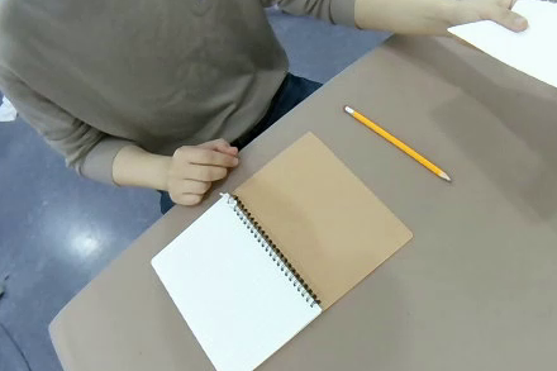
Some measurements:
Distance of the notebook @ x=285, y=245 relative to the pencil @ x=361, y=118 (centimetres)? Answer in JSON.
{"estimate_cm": 19.6}
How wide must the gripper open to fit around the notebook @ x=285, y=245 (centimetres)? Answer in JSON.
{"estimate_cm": 27.8}
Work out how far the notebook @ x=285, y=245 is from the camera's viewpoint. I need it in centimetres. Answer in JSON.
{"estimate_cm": 55.8}
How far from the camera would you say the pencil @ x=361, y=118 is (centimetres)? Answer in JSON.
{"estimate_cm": 59.2}
